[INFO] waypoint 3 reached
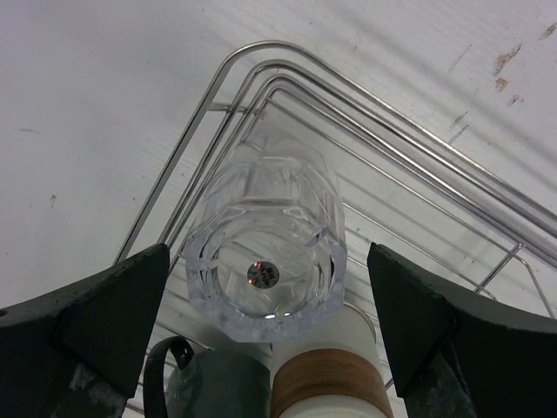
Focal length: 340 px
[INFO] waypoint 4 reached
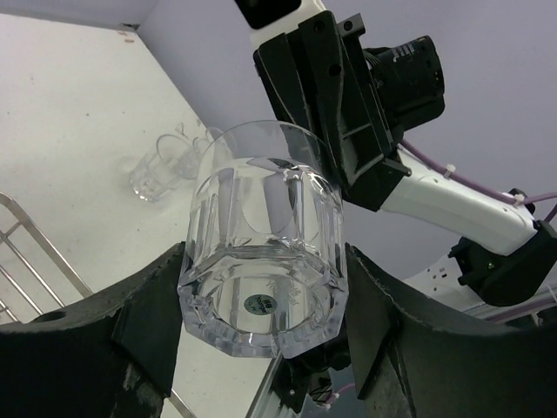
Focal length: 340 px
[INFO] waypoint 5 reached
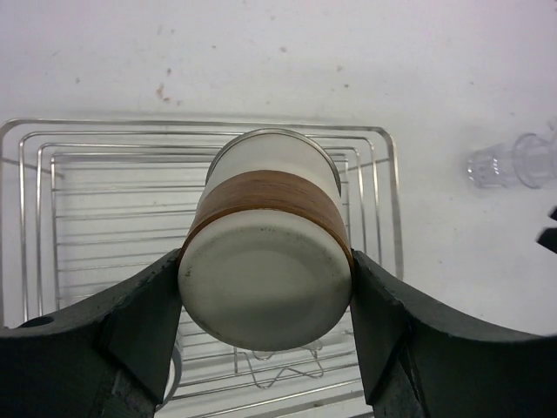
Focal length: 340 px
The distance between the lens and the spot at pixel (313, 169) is 15.2 cm.
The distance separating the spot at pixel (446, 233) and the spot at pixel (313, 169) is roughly 48.3 cm.
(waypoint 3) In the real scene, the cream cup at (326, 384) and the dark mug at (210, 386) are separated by 9.5 cm, point to point.
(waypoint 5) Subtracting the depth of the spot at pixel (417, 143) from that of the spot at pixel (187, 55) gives -10.5 cm.
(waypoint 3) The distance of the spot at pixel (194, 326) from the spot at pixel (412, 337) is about 22.4 cm.
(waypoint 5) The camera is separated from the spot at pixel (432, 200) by 55.2 cm.
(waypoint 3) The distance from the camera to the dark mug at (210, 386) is 22.6 cm.
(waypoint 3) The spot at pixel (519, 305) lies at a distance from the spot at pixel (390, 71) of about 21.7 cm.
